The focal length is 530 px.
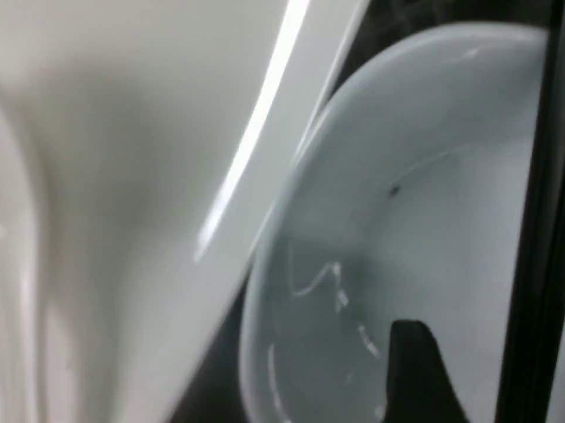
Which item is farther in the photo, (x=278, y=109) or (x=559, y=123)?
(x=278, y=109)

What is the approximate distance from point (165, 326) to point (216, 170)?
5.6cm

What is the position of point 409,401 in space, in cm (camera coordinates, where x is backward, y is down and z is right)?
(-8.2, 3.0, 2.0)

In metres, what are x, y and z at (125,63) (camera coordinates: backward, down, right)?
(-0.165, -0.044, -0.047)

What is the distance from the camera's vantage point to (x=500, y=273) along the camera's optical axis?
16.9cm

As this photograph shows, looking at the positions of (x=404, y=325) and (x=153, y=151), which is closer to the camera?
(x=404, y=325)

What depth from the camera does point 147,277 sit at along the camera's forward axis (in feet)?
0.583

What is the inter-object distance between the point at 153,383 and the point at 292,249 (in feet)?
0.229

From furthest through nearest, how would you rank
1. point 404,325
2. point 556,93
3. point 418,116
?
point 418,116
point 556,93
point 404,325

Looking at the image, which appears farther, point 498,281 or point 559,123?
point 498,281

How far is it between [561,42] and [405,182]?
58mm

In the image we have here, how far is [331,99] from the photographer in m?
0.150

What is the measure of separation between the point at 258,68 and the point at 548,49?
0.256 feet

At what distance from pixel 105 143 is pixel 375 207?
0.284 ft

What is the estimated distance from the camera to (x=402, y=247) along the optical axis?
170 millimetres

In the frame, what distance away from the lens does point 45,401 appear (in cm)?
18.9

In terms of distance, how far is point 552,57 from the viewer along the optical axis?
0.419 feet

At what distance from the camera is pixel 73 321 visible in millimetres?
183

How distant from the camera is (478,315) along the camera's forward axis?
0.568 feet

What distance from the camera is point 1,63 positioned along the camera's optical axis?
16.7cm

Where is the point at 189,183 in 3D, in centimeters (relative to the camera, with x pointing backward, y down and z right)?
(-17.0, -0.9, -2.9)

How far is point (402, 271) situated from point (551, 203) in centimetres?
5.4

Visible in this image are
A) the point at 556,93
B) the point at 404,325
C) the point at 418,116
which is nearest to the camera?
the point at 404,325
